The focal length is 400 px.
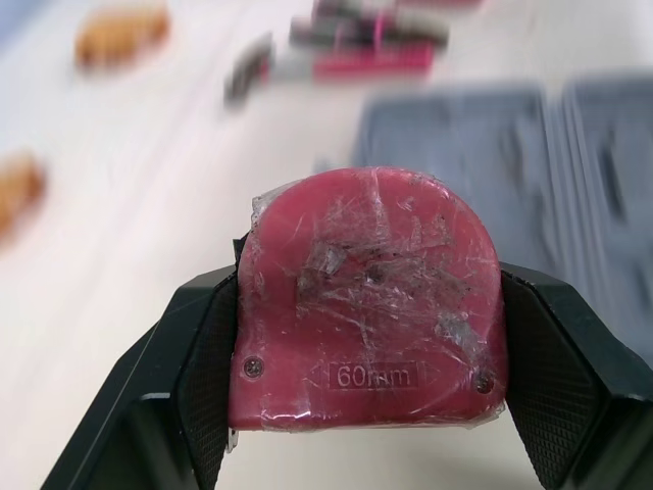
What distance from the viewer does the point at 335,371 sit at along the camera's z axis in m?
0.08

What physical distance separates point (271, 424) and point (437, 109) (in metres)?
0.26

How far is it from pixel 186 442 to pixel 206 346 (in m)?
0.01

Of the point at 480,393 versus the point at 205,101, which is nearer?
the point at 480,393

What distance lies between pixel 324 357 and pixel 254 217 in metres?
0.04

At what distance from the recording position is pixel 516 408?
8.1 cm

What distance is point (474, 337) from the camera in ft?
0.26

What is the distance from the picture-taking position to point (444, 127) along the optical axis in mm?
277

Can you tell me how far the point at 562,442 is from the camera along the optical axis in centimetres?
6.5

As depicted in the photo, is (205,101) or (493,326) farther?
(205,101)

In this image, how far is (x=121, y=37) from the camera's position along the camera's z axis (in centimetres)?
45.1

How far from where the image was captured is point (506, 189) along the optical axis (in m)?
0.23

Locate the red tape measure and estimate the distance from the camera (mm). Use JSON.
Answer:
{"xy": [367, 297], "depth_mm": 83}

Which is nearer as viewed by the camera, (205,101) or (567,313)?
(567,313)

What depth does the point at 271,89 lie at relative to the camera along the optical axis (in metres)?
0.36

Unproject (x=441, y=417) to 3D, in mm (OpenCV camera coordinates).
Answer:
(21, 33, 75)

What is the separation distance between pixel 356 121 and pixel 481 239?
23.9cm

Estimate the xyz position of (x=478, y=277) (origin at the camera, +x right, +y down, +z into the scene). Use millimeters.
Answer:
(31, 7, 83)
